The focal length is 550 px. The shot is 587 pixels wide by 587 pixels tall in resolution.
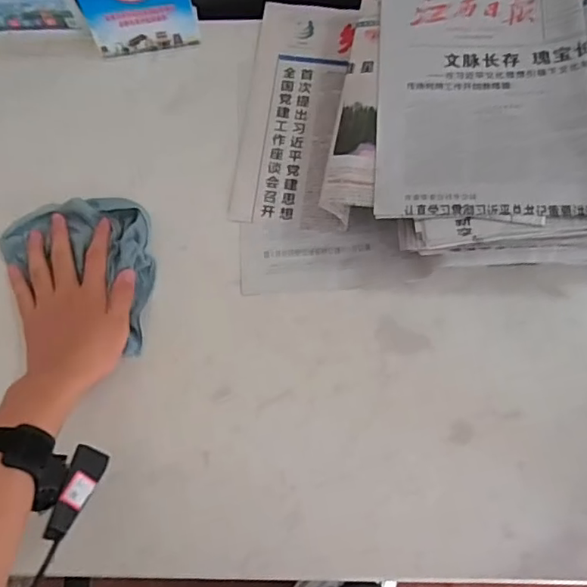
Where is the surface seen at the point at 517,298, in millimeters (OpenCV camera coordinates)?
(228, 5, 550)

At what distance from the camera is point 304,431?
534 mm

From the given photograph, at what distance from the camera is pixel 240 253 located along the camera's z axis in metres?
0.579

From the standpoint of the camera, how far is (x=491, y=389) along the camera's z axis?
52.5 centimetres

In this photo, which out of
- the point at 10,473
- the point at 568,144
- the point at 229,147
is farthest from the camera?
the point at 229,147

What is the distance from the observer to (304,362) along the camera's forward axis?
1.813ft

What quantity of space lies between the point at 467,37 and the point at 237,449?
46.0 cm

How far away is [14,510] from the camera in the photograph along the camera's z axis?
0.402 m

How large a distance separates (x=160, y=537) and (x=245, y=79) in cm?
48.6

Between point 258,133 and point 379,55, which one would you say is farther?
point 258,133

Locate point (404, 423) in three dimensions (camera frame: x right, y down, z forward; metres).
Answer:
(0.107, 0.126, 0.524)

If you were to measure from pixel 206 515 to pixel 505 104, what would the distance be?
476 millimetres

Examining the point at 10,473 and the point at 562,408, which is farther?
the point at 562,408

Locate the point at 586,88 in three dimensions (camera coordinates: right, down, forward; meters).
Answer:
(0.269, -0.188, 0.494)

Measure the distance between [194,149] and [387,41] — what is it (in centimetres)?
23.4

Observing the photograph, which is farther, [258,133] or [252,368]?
[258,133]

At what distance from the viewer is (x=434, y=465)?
1.680ft

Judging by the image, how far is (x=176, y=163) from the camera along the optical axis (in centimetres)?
61.6

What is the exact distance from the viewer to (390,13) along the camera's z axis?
55.2 cm

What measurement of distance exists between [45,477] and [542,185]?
1.551ft

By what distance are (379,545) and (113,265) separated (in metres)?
0.375

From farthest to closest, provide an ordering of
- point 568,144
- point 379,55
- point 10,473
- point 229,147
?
point 229,147, point 379,55, point 568,144, point 10,473

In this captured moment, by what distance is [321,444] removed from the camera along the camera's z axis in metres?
0.528
